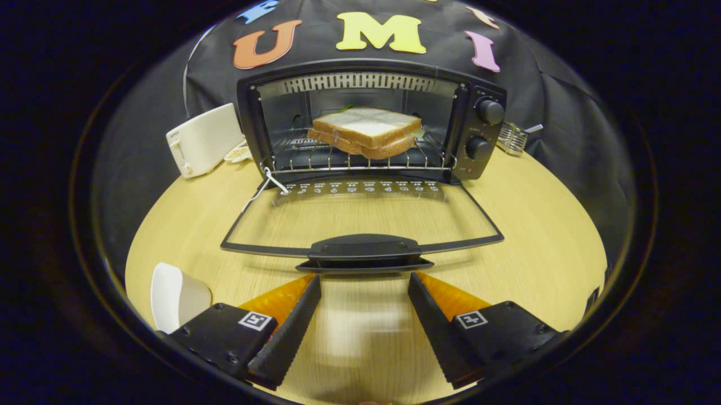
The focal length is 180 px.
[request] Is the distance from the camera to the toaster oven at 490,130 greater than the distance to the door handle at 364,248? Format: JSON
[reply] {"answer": true}
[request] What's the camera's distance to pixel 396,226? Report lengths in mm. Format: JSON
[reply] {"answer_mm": 193}
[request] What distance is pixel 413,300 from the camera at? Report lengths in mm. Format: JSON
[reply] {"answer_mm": 123}
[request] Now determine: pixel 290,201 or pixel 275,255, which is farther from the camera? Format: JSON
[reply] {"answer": "pixel 290,201"}
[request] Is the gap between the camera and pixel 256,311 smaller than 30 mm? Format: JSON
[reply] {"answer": false}
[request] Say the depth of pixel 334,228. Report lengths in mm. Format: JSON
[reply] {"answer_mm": 192}
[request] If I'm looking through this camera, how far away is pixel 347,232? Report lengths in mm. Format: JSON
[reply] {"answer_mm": 187}
